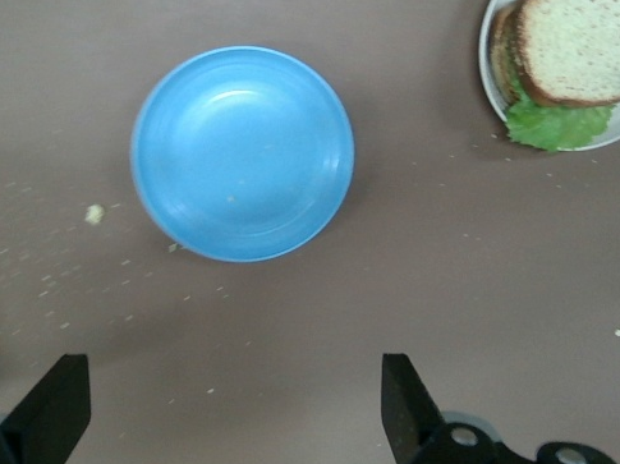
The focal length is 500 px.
What's the left-right separation from the fingertips to the sandwich at <581, 46>?
(A) 28.7 centimetres to the left
(B) 28.7 centimetres to the right
Answer: B
What is the forward (approach-axis) distance from the jaw tips to the blue plate at <243, 152>?
(A) 30.6 centimetres
(B) 17.7 centimetres
Answer: A
Is the gripper lined up with the blue plate at <243, 152> to within 2 centimetres?
(A) Yes
(B) No
Answer: B
How far should the end effector advance along its axis to be level with the sandwich at <581, 46>?
(A) 13.1 centimetres
(B) 28.6 centimetres
(C) 62.3 centimetres
(D) 135.5 centimetres
Answer: B
